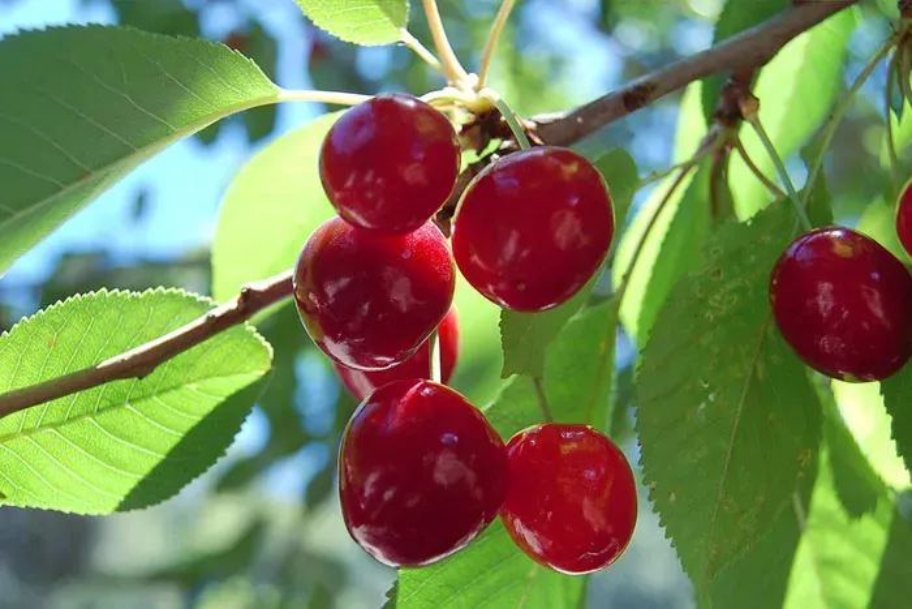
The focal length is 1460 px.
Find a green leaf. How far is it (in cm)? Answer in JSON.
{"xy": [726, 404], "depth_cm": 19.6}
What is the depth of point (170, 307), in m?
0.202
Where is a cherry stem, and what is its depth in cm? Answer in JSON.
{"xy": [842, 112], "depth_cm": 21.8}
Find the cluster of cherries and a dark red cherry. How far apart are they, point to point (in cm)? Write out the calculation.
Cluster of cherries: pixel (411, 297), depth ~ 17.5 cm
Dark red cherry: pixel (420, 474), depth ~ 16.7 cm
Gap in the image plane ~ 2.0 cm
Depth gap = 17.5 - 16.7 = 0.8 cm
Distance = sqrt(gap in the image plane**2 + depth gap**2) = sqrt(2.0**2 + 0.8**2) = 2.2 cm
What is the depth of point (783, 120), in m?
0.287
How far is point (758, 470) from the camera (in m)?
0.194
